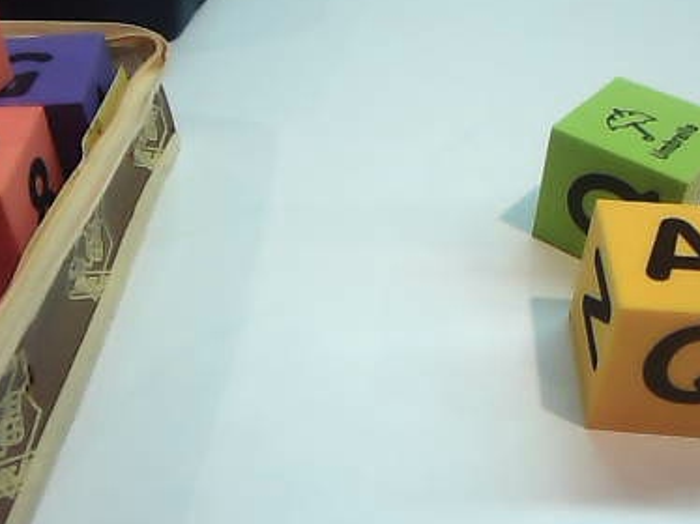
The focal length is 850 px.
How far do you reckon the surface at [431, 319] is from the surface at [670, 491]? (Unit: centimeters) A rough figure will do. roughly 9 centimeters
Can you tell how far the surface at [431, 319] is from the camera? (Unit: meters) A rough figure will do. roughly 0.29 meters
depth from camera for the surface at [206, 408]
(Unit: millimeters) roughly 262 millimeters
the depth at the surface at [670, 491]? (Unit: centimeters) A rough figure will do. roughly 24 centimeters
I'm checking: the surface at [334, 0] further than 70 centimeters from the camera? no
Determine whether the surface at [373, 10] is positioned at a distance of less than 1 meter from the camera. yes
